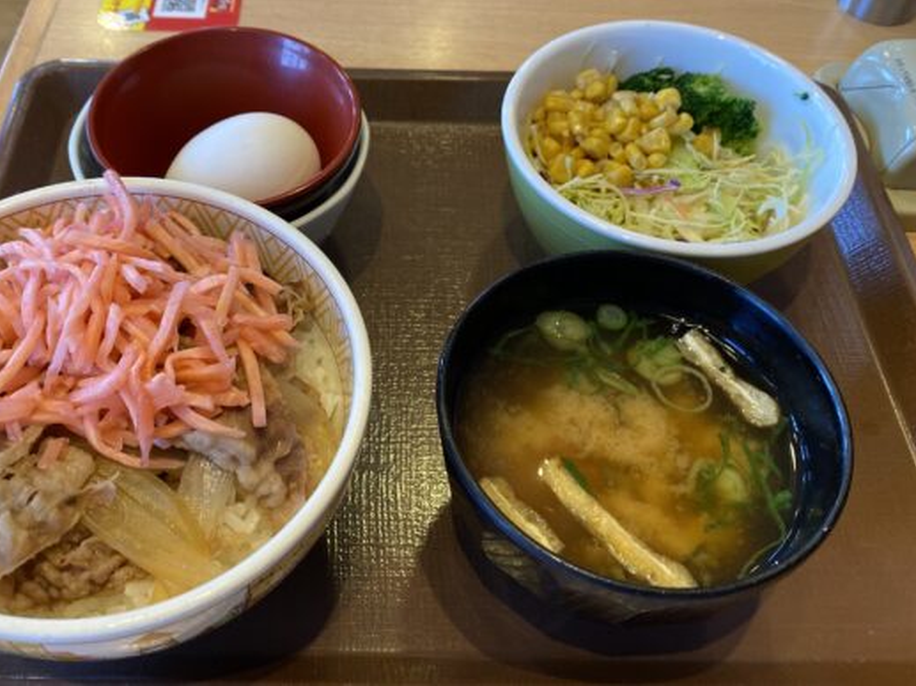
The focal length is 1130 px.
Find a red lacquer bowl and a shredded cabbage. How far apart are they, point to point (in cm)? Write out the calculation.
Red lacquer bowl: pixel (217, 94), depth ≈ 41.9 cm
Shredded cabbage: pixel (704, 195), depth ≈ 40.0 cm
Difference across the image ≈ 17.9 cm
Depth difference = 41.9 − 40.0 = 1.9 cm
Straight-line distance = √(difference across the image² + depth difference²) = √(17.9² + 1.9²) = 18.0 cm
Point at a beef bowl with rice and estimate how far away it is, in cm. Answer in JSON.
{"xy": [93, 419], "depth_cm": 29.4}
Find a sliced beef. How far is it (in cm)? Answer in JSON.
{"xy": [11, 506], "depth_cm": 28.2}
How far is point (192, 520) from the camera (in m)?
0.296
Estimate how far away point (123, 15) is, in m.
0.505
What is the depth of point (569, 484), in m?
0.322
